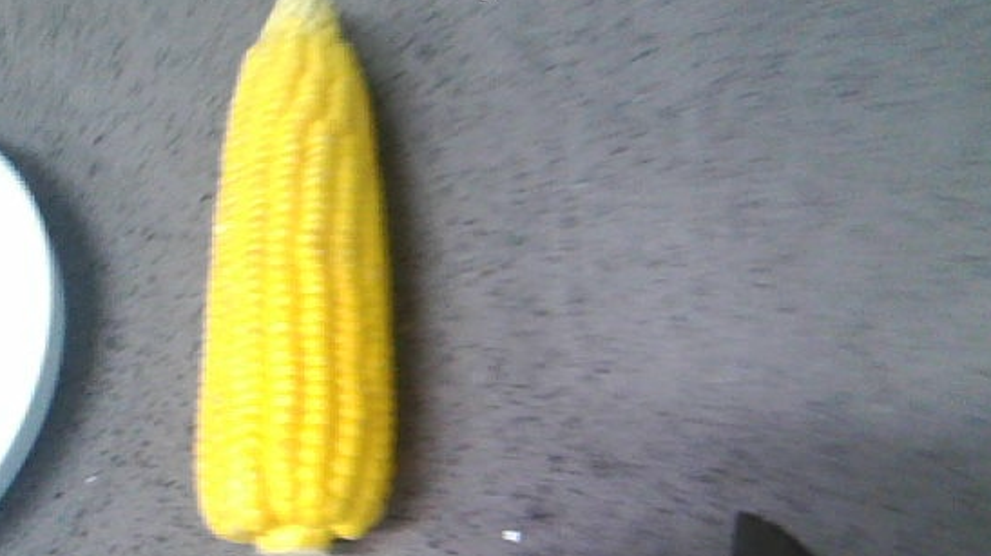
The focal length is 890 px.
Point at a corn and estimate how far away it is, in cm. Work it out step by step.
Location: (296, 402)
Edges: (211, 267), (388, 267)
Span in pixels = 388 - 211 = 177 px
Physical span ~ 4.9 cm
Distance from the camera = focal length * physical span / span in pixels = 890 * 4.9 / 177 = 24.6 cm
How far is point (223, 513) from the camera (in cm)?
22.4
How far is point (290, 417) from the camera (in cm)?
22.3
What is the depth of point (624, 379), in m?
0.259
